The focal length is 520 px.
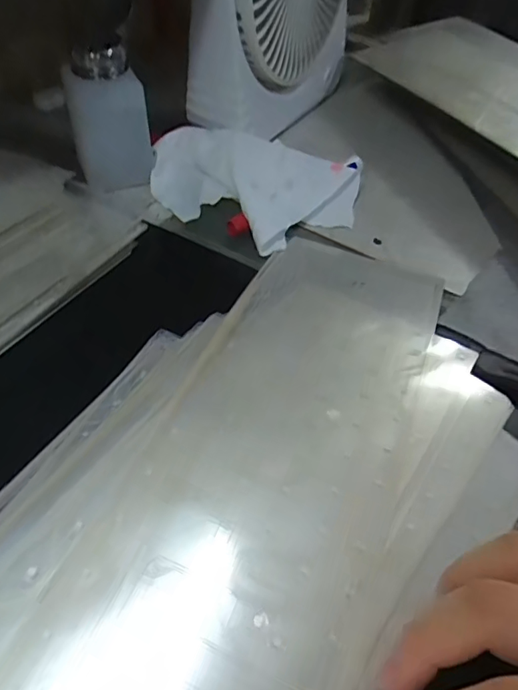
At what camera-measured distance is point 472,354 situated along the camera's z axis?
11.55 inches

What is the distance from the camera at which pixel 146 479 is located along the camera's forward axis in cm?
22.2

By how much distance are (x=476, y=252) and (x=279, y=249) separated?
14.7cm

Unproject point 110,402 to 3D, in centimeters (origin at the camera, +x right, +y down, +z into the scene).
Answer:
(-8.0, 3.1, 28.2)

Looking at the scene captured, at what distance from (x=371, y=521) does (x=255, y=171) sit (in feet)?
0.900

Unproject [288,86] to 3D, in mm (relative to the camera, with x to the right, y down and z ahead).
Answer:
(26, -228, 463)

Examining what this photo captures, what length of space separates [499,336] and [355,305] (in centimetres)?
8.9

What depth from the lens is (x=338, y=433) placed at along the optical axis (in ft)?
0.807

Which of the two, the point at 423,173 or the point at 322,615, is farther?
the point at 423,173

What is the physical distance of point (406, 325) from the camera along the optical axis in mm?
310

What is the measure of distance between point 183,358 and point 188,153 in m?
0.224

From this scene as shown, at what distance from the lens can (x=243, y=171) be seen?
1.284ft

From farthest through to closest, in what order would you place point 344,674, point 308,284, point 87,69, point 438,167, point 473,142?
point 438,167
point 473,142
point 87,69
point 308,284
point 344,674

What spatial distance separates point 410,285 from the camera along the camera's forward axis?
0.359 m

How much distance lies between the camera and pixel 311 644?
18.9cm

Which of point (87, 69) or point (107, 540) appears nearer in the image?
point (107, 540)

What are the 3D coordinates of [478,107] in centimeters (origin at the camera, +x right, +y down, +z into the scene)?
(18.1, -19.6, 43.2)

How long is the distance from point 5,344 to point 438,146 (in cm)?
39.3

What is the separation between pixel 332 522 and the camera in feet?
0.724

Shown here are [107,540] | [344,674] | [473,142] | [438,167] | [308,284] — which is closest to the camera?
[344,674]

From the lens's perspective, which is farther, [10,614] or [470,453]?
[470,453]

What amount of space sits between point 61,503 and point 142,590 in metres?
0.052

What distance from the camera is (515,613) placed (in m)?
0.164
